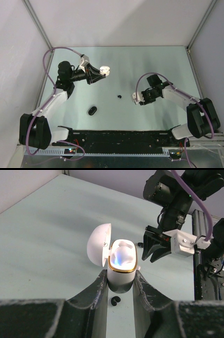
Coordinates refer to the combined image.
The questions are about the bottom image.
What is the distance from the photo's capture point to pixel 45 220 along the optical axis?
0.566m

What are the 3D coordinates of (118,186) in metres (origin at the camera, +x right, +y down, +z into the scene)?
(0.034, -0.366, 0.812)

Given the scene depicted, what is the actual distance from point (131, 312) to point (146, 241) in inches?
7.82

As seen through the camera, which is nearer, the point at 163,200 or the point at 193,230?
the point at 163,200

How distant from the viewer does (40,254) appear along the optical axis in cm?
47.0

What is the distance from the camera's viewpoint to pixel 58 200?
2.148 feet

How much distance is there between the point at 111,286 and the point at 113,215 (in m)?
0.544

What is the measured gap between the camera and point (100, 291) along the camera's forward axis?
0.092m

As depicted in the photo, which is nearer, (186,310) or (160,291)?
(186,310)

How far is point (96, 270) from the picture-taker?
1.498 feet

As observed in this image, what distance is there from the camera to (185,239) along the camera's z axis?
0.285 m

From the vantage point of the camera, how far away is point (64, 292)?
401mm

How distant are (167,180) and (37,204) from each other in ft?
1.714

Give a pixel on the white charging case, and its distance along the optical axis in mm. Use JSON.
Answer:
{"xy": [122, 271], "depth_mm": 109}

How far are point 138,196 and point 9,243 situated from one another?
630mm

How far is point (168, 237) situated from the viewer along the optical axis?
332mm

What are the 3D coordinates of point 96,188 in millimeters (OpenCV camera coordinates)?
(-78, -328, 758)

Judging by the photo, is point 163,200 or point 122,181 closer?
point 163,200
